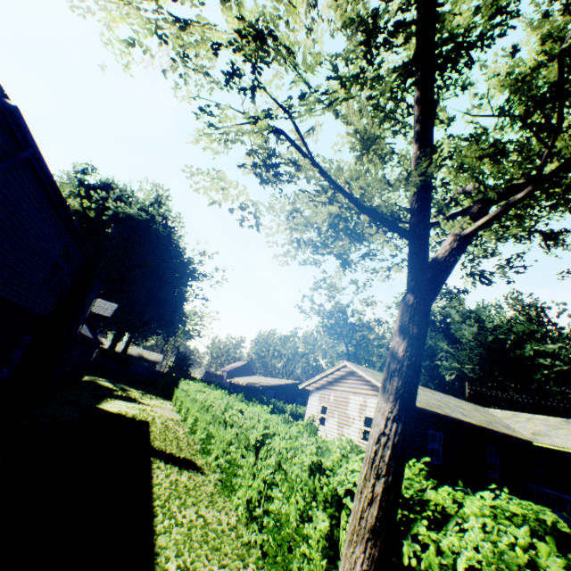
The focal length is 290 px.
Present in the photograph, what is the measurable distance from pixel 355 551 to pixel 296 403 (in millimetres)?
43382

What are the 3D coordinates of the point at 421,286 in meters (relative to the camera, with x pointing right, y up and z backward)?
(2.11, -0.02, -4.43)

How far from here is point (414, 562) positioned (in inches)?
118

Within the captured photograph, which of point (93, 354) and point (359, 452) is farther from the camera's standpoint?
point (93, 354)

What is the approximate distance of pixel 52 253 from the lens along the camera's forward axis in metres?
10.8

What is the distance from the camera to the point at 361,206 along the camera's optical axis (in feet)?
15.4

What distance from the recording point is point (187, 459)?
10.4m

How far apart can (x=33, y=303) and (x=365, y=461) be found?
42.5 ft

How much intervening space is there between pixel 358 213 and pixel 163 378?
103ft

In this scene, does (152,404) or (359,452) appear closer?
(359,452)

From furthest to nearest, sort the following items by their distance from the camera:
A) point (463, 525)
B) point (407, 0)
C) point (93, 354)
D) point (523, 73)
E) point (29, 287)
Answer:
point (93, 354)
point (29, 287)
point (523, 73)
point (407, 0)
point (463, 525)

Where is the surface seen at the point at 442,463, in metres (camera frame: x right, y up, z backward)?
(8.74, -9.88, -15.84)

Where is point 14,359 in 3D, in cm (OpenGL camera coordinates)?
(-1086, -295, -1145)

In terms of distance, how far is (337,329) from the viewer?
49.2 meters

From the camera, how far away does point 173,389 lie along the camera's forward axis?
30.1 meters

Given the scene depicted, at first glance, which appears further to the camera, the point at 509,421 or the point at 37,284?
the point at 509,421

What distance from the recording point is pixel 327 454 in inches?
200

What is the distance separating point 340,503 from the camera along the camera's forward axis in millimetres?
5008

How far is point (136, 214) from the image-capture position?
139 ft

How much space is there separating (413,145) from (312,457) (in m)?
5.83

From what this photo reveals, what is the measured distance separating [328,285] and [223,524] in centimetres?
831

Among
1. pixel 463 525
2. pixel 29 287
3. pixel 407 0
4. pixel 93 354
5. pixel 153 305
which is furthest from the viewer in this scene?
pixel 153 305

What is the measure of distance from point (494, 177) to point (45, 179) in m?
10.7
